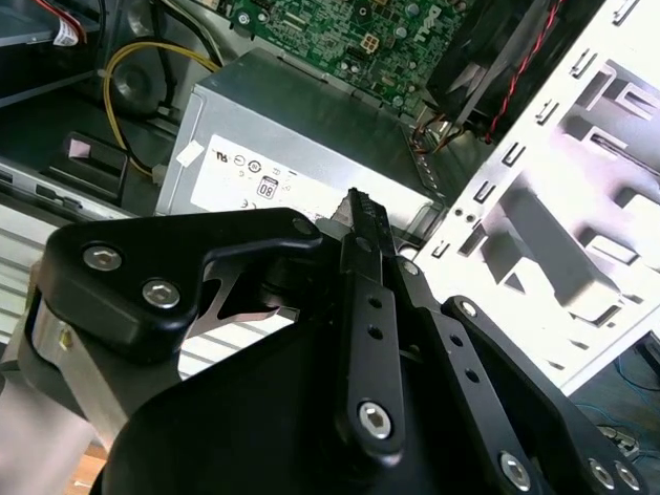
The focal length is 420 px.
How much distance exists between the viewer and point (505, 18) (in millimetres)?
198

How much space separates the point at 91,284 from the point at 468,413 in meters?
0.069

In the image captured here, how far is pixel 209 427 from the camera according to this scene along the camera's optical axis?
61mm

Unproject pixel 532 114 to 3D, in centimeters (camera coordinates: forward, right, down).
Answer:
(17.9, 8.8, -5.8)

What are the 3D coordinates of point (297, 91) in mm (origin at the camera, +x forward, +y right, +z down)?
(267, -21, -101)

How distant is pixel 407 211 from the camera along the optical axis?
0.732 feet

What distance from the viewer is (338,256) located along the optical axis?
0.119 m

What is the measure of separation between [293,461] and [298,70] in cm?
31.3

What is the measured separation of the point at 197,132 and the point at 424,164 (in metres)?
0.140

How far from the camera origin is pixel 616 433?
188.6 cm

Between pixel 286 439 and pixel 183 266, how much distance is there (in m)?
0.039

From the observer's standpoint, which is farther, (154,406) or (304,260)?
(304,260)

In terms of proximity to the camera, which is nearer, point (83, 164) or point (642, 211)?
point (83, 164)

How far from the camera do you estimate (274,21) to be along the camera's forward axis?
0.303 m

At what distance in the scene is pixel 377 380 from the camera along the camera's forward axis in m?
0.072

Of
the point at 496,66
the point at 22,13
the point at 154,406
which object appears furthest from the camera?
the point at 22,13

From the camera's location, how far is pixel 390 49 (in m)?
0.309

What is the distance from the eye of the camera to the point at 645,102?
1.021ft

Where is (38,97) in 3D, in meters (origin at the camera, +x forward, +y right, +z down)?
(0.295, -0.210, -0.108)

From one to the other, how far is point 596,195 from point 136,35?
41.5 centimetres

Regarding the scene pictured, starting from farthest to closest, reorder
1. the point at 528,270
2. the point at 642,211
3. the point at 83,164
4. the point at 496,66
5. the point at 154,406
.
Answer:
the point at 528,270 → the point at 642,211 → the point at 83,164 → the point at 496,66 → the point at 154,406

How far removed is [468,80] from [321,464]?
22.5 centimetres

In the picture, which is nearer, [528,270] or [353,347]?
[353,347]
